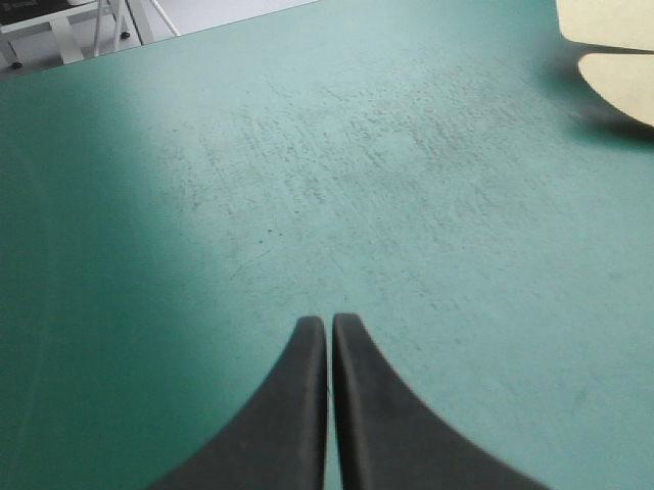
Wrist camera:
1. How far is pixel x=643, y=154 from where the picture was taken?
That's 0.446 m.
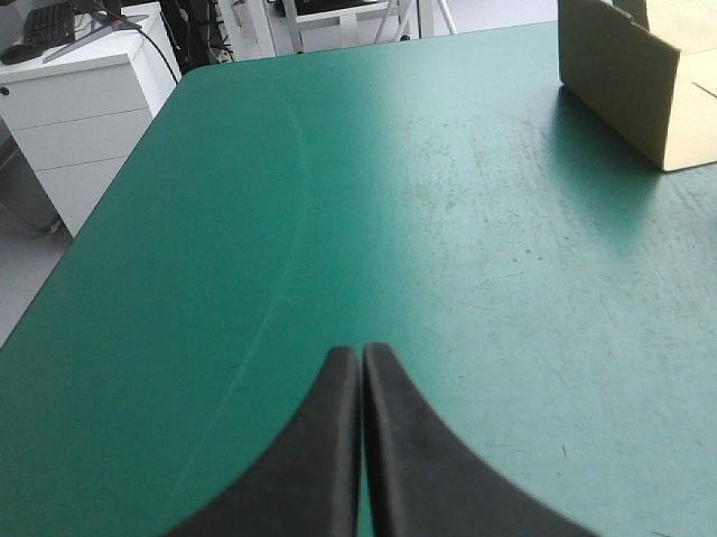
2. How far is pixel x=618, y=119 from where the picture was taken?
That's 0.484 m.
